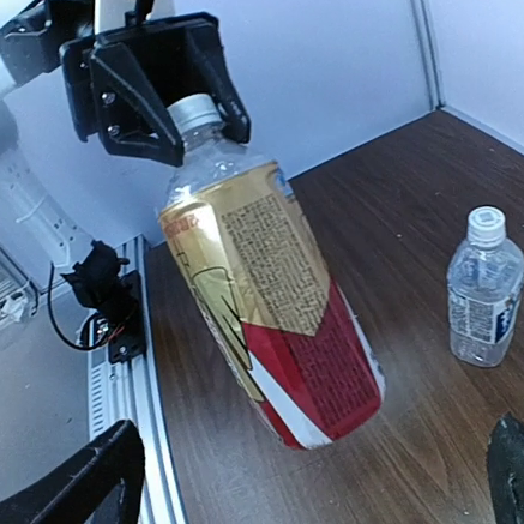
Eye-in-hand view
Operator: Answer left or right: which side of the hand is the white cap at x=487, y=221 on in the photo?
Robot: right
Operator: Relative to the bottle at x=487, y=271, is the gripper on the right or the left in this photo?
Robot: left
